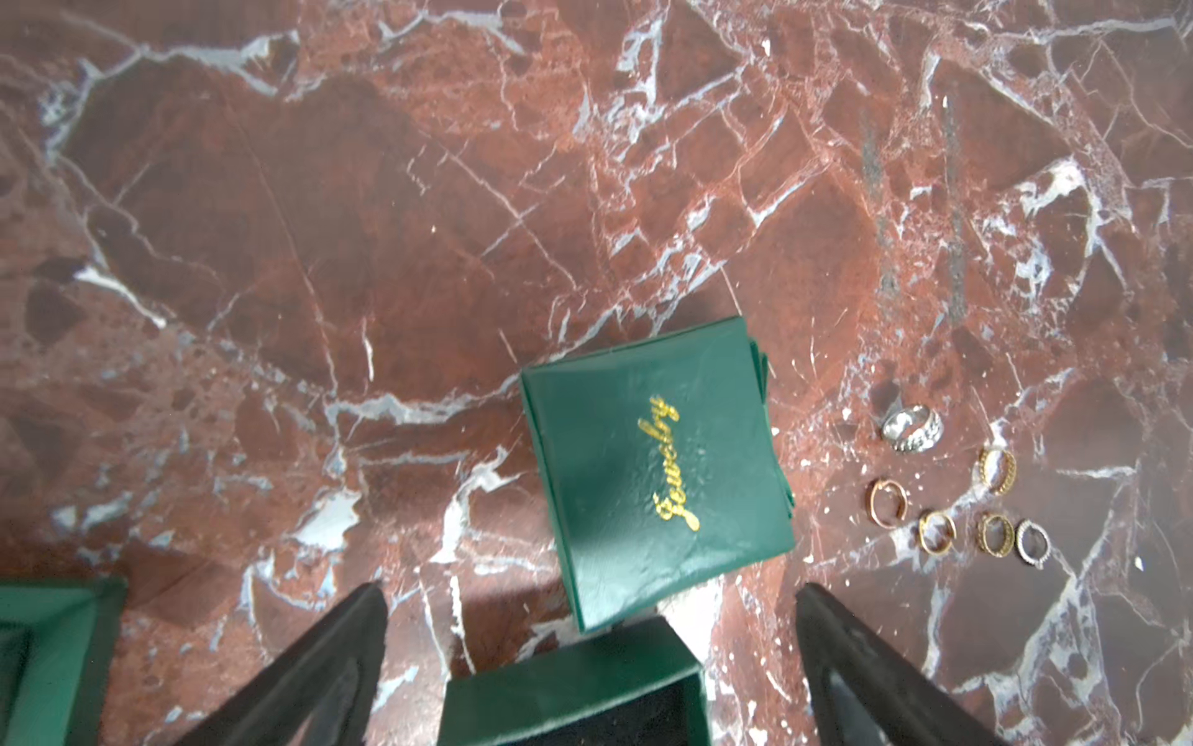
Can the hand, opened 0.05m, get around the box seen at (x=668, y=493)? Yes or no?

No.

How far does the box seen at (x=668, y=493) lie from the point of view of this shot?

Around 0.145m.

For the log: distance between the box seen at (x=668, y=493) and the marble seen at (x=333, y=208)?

Just about 0.149m.

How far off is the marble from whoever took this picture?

0.146m, roughly.

